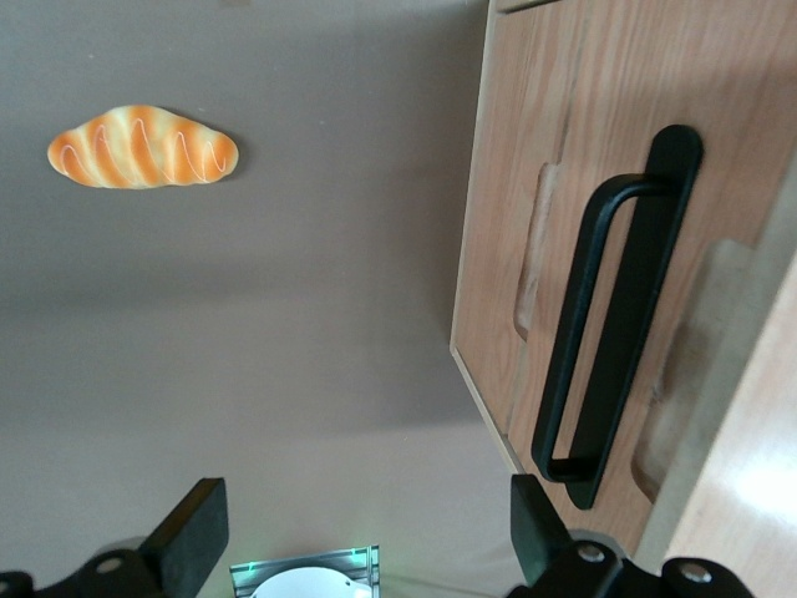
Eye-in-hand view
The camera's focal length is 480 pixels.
Quick one: the black handle near (663, 189) narrower than 0.02 m? (yes/no) no
Is the width of the toy croissant near (133, 146) greater than 0.02 m? (yes/no) yes
In terms of distance from the camera, is the black handle near (663, 189) closer or farther than the toy croissant near (133, 146)? closer
Someone wants to drag the toy croissant near (133, 146) to the black handle near (663, 189). Do they drag it right or left in the picture? right
